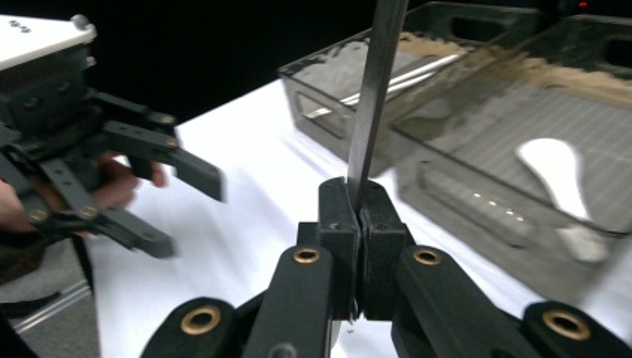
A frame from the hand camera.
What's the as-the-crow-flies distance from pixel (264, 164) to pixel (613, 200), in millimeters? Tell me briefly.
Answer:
Close to 315 mm.
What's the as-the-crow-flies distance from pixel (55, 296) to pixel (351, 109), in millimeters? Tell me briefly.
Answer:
Close to 1317 mm.
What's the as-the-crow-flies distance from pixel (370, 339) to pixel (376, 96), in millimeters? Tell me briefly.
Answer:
Close to 184 mm.
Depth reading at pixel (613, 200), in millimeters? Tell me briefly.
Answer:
244 mm.
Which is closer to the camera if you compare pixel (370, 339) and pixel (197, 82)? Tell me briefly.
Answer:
The nearer one is pixel (370, 339).
